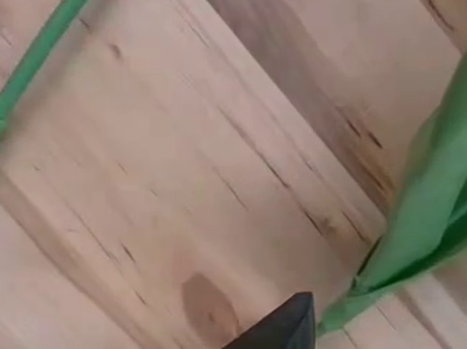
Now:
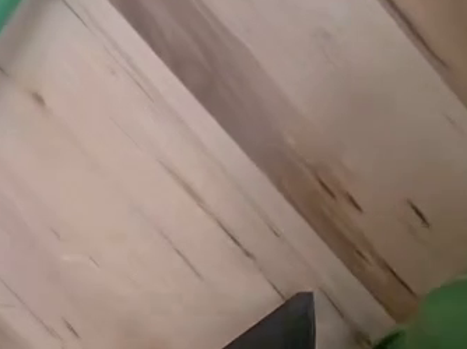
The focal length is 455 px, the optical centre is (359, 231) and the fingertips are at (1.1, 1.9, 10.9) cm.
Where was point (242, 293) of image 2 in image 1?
[280, 221]
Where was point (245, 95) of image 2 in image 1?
[290, 51]
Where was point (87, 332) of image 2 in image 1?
[140, 254]
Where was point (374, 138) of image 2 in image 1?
[393, 87]
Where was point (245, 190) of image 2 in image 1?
[286, 130]
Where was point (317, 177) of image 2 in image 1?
[346, 119]
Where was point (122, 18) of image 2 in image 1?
out of view
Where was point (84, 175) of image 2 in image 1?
[150, 115]
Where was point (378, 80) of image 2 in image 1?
[400, 40]
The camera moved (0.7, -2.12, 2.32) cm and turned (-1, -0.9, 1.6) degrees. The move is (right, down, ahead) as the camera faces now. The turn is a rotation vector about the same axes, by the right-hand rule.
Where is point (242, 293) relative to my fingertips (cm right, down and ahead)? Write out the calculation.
Match in image 1: (280, 221)
Lens distortion: small
With the camera's turn undone = (280, 221) rotated by (1, 0.9, -1.6) degrees = (287, 215)
Disparity in y = 215 - 293 = -78 px
Pixels from centre = 215 - 231 = -16 px
Depth = (focal length · move down - pixels from centre · move ahead) / disparity = (455 · (-2.12) - (-16) · 2.32) / (-78) = (-964.6 - (-37.12)) / (-78) = -927.48 / (-78) = 11.9 cm
Right of the camera = (x - centre x) · depth / focal length = (242 - 359) · 11.9 / 455 = -3.1 cm
Down from the camera = (y - centre y) · depth / focal length = (293 - 231) · 11.9 / 455 = 1.6 cm
From the fingertips = (right, down, depth) - fingertips = (-3.1, 1.6, 11.9) - (1.1, 1.9, 10.9) = (-4.2, -0.3, 1.0) cm
Would the fingertips close on that exact spot? maybe
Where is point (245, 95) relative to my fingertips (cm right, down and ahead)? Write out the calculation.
Match in image 1: (290, 51)
Lens distortion: small
With the camera's turn undone = (290, 51) rotated by (1, 0.9, -1.6) degrees = (292, 44)
Disparity in y = 44 - 95 = -51 px
Pixels from centre = 44 - 231 = -187 px
Depth = (focal length · move down - pixels from centre · move ahead) / disparity = (455 · (-2.12) - (-187) · 2.32) / (-51) = (-964.6 - (-433.84)) / (-51) = -530.76 / (-51) = 10.4 cm
Right of the camera = (x - centre x) · depth / focal length = (245 - 359) · 10.4 / 455 = -2.6 cm
Down from the camera = (y - centre y) · depth / focal length = (95 - 231) · 10.4 / 455 = -3.1 cm
From the fingertips = (right, down, depth) - fingertips = (-2.6, -3.1, 10.4) - (1.1, 1.9, 10.9) = (-3.7, -5.0, -0.5) cm
Would the fingertips close on that exact spot? no
